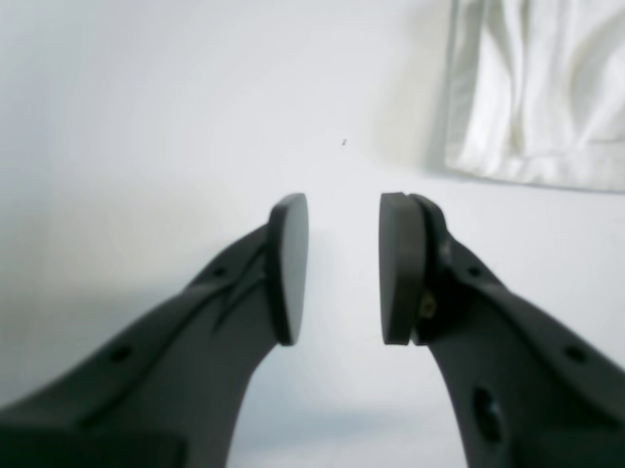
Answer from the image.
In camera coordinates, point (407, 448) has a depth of 16 centimeters.
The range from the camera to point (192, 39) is 21 centimeters.
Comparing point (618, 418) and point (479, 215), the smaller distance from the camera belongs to point (618, 418).
